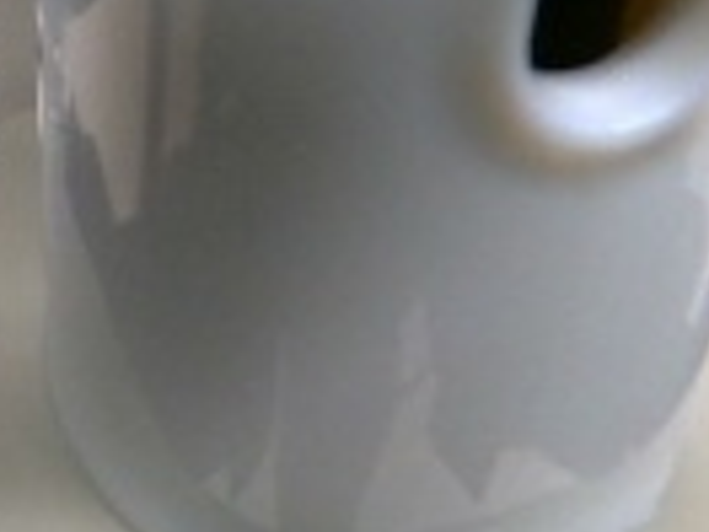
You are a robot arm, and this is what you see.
How far into the scene is the glossy cream ceramic bottle seen at [308, 416], counting from the camera (mm)? Number only.
56
I'm checking: the spot at pixel [24, 448] further than 50 mm from the camera? (Y/N)
Y
Is it more than 20 mm from the camera to the spot at pixel [421, 448]? (Y/N)
Y
What's the z-distance of the spot at pixel [51, 513] from the camera (mm)? Number only.
63
How far does the spot at pixel [287, 131] lie from the point of view of this shot (mm)? Number only.
48
Can you tell how far the spot at pixel [335, 185] is from the camera (mm)? Number only.
50
Camera-to-spot at pixel [480, 266] range (mm)? Number only.
53
does the camera sit more than 40 mm from the spot at pixel [330, 437]
(Y/N)
Y
